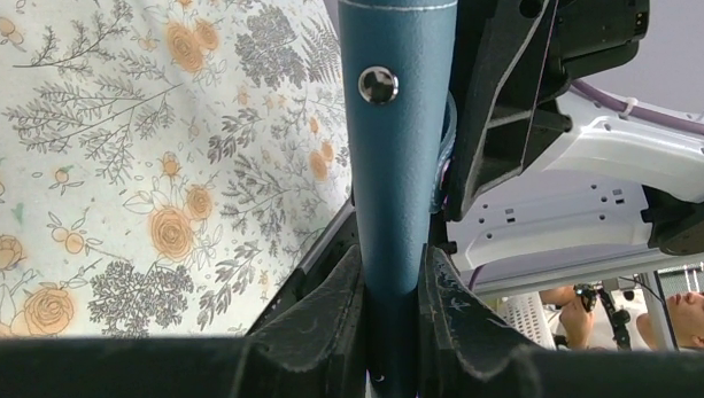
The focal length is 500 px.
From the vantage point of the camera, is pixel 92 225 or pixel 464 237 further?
pixel 464 237

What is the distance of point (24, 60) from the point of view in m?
0.317

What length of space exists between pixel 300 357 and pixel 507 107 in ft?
0.473

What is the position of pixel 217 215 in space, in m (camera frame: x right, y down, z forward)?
(-0.113, 0.014, 0.436)

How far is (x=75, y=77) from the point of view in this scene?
0.346 meters

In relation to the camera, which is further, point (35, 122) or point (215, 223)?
point (215, 223)

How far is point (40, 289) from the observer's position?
0.293 metres

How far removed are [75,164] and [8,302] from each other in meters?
0.093

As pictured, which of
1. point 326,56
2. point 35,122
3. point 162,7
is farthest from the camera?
point 326,56

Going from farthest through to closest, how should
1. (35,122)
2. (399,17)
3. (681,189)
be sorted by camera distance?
(681,189) > (35,122) > (399,17)

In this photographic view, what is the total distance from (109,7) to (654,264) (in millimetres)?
814

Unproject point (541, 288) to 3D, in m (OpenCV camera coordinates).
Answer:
(0.334, 0.158, 0.840)

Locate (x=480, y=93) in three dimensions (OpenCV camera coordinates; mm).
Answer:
(41, -34, 153)

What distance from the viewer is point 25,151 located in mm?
305

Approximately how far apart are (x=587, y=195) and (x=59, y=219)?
0.431m

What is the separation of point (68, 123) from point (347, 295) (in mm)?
302

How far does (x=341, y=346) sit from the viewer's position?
0.246ft

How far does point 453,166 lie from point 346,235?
18.21 inches

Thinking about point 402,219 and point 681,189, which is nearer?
point 402,219

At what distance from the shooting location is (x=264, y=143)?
0.527m

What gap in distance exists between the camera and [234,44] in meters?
0.524

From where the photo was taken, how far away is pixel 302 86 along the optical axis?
0.636m

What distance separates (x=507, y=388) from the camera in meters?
0.037
